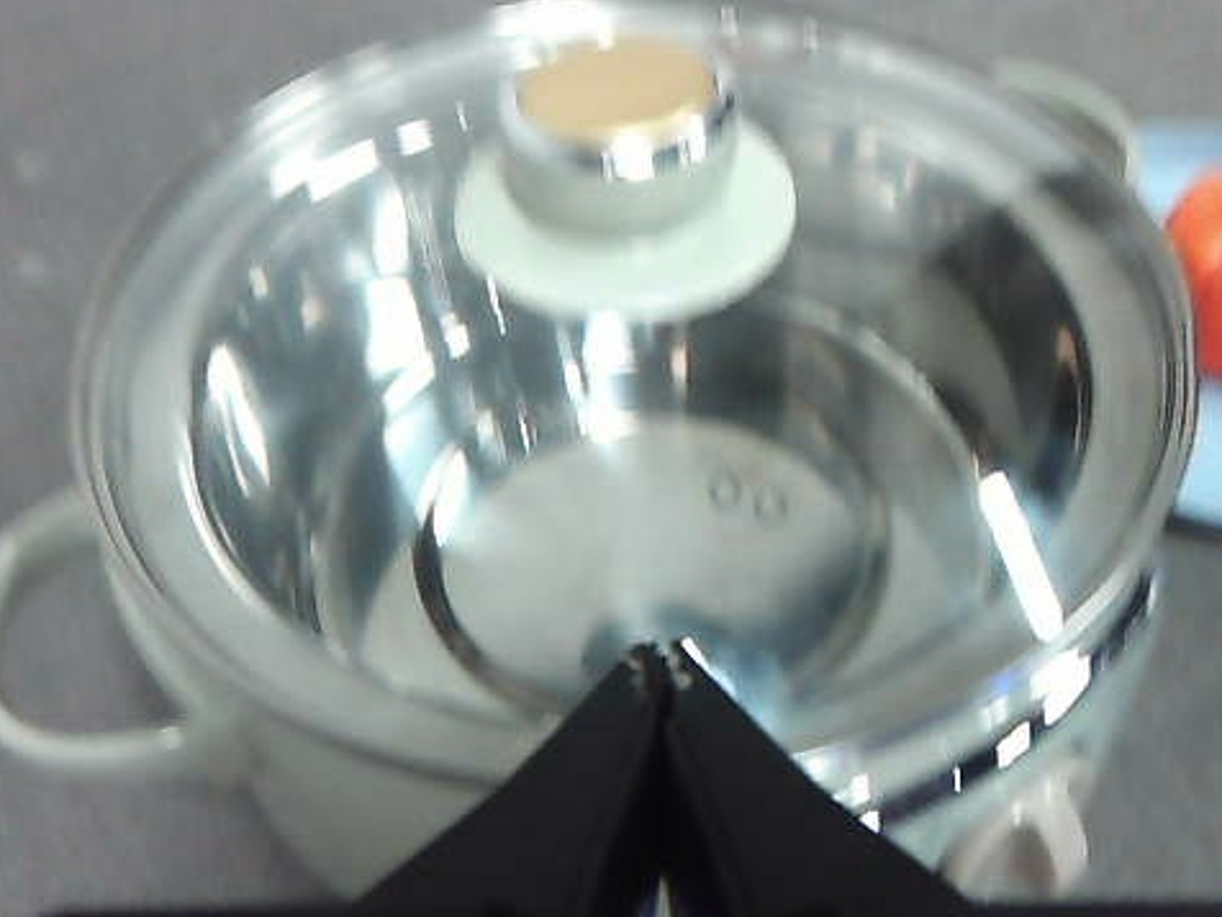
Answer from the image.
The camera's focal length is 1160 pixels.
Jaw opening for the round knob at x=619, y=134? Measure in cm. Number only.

4.3

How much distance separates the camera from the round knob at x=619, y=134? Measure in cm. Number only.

21.5

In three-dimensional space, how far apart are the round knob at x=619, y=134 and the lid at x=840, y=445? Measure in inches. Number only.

6.2

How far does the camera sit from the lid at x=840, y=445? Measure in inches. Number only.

13.7

